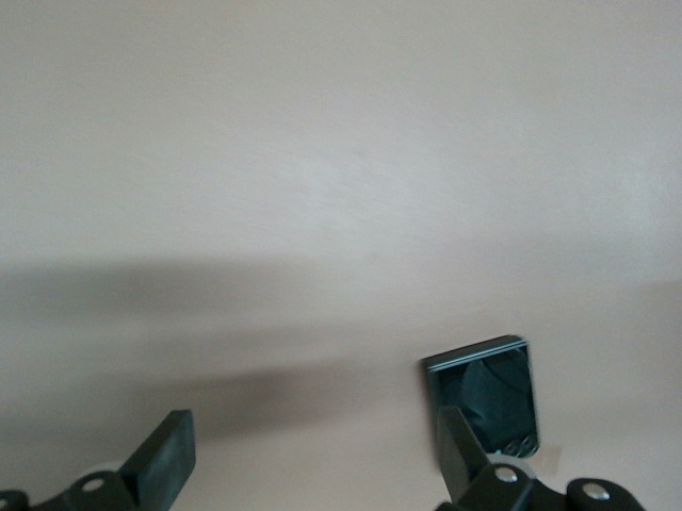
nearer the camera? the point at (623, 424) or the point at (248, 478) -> the point at (248, 478)
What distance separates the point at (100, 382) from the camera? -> 22.7 centimeters
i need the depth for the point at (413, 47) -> 25.9 centimeters
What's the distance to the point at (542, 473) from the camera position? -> 29.7 centimeters
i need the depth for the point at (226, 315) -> 24.1 centimeters
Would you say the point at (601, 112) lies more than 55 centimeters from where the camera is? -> nope
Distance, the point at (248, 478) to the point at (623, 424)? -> 27.8 centimeters
